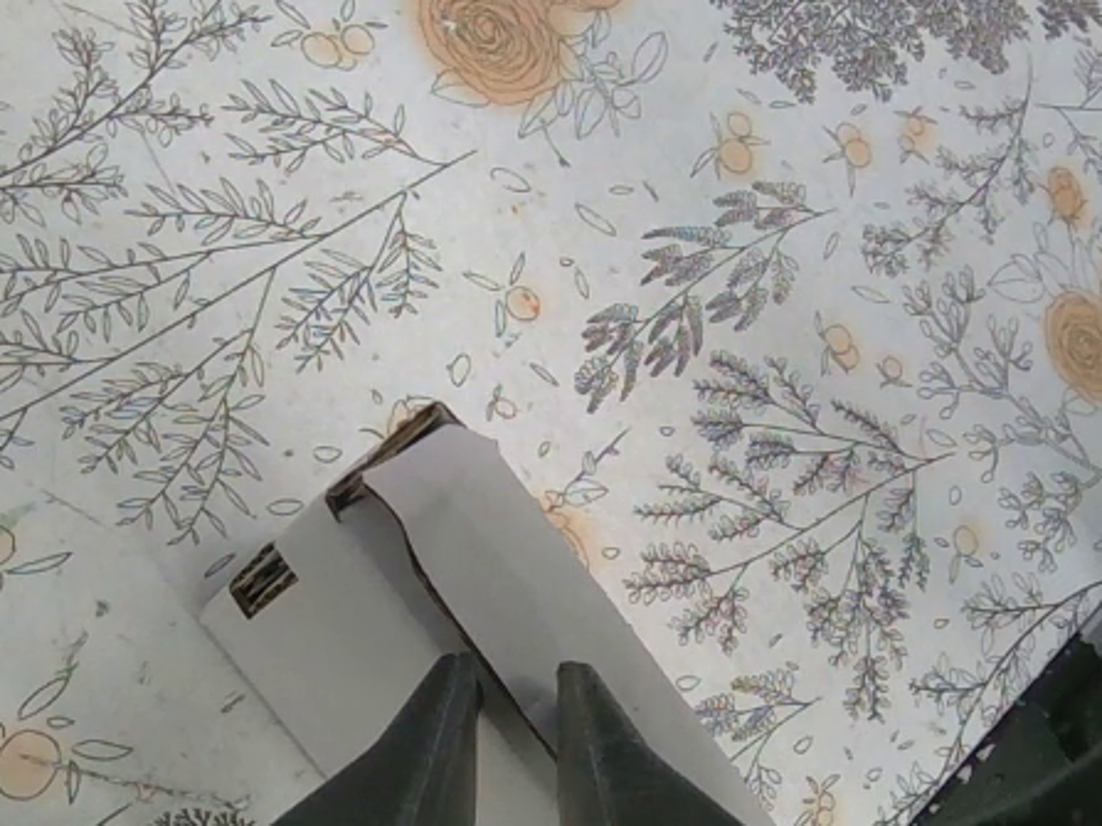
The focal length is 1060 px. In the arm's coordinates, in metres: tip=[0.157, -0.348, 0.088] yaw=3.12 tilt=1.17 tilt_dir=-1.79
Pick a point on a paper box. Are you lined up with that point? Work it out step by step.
Paper box: pixel (437, 553)
Going straight down, the gripper lands at: (522, 684)
Gap right in the image ~ -0.014 m
Gap up in the image ~ 0.017 m
Image right, in the arm's axes = (cos(yaw), sin(yaw)) = (cos(3.12), sin(3.12)) = (-1.000, 0.022)
Image up, in the arm's axes = (-sin(yaw), cos(yaw)) = (-0.022, -1.000)
Move = gap right * image right + gap up * image up = -0.014 * (-1.000, 0.022) + 0.017 * (-0.022, -1.000) = (0.014, -0.017) m
Target = tip + move = (0.157, -0.348) + (0.014, -0.017) = (0.171, -0.365) m
Length of the move = sqrt(0.014**2 + (-0.017)**2) = 0.022 m
Lined up (within 0.02 m)? 0.022 >= 0.02, so no
